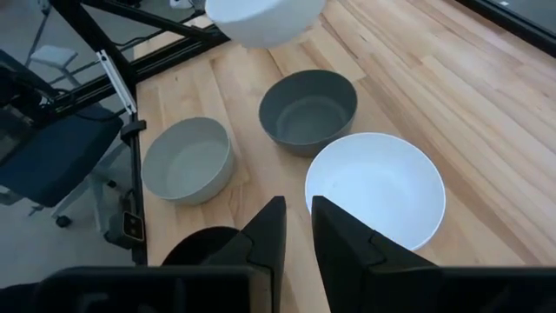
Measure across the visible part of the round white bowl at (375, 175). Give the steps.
Actual span ≈ 15.8 cm
Opposite edges: (314, 159), (444, 209)
Span in the image = sqrt((444 - 314)^2 + (209 - 159)^2) = 139 px
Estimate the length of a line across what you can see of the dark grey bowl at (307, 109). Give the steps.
Actual span ≈ 15.7 cm
Opposite edges: (270, 136), (349, 82)
Span in the image = sqrt((349 - 270)^2 + (136 - 82)^2) = 96 px
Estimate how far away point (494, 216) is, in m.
0.351
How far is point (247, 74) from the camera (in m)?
0.632
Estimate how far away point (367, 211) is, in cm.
38.1
